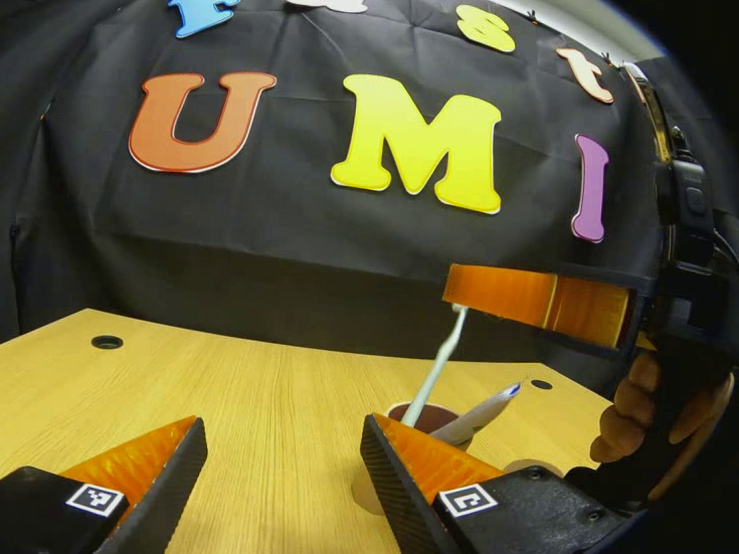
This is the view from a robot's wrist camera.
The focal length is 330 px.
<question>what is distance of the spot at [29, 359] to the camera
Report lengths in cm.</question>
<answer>21.5 cm</answer>
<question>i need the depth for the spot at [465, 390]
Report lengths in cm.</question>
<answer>50.5 cm</answer>
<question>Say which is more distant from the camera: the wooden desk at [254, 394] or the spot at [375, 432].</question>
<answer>the wooden desk at [254, 394]</answer>
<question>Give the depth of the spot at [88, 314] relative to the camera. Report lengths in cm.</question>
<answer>42.2 cm</answer>
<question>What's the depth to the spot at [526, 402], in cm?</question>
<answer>48.7 cm</answer>
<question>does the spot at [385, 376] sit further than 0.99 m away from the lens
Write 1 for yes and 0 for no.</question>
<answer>0</answer>
